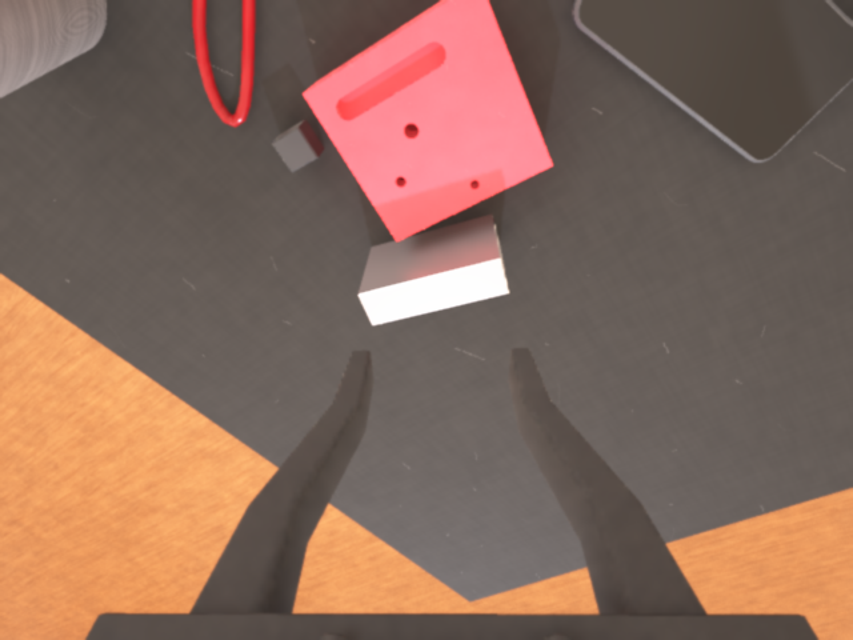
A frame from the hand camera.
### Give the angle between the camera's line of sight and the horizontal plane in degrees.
about 54 degrees

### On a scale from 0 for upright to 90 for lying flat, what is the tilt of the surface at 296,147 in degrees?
about 90 degrees

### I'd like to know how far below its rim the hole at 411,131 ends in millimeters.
about 15 millimetres

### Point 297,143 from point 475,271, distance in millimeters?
about 121 millimetres

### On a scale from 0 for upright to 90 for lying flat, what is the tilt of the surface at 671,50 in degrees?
about 90 degrees

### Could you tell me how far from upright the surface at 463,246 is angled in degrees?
about 0 degrees

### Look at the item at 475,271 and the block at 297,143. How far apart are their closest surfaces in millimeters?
about 68 millimetres

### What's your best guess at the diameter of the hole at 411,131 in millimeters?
about 8 millimetres

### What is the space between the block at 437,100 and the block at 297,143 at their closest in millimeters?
about 17 millimetres

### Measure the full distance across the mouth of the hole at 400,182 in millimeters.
about 6 millimetres

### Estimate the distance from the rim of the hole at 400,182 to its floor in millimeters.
about 12 millimetres

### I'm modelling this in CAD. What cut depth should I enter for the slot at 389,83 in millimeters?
about 5 millimetres

